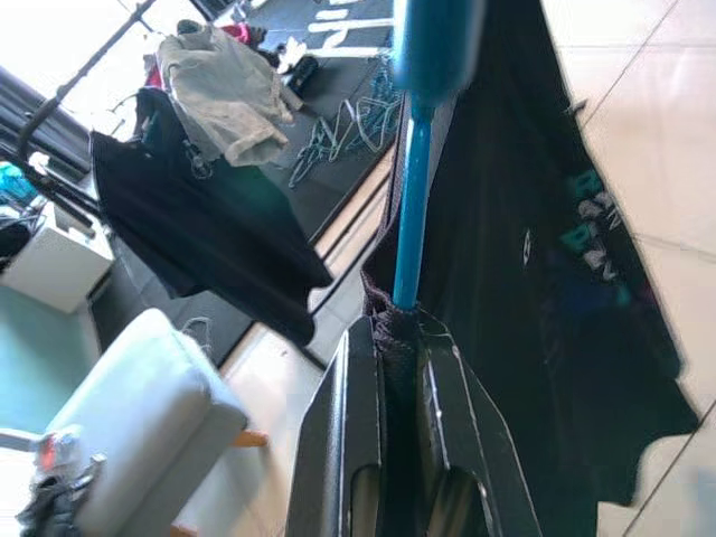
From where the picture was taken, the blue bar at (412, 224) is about 3.5 in away.
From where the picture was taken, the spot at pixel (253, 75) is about 41.1 in away.
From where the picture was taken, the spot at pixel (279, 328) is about 40.3 in away.
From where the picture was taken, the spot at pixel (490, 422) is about 2.8 in away.
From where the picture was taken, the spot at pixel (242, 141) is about 32.6 in away.
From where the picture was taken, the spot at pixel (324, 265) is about 45.2 in away.
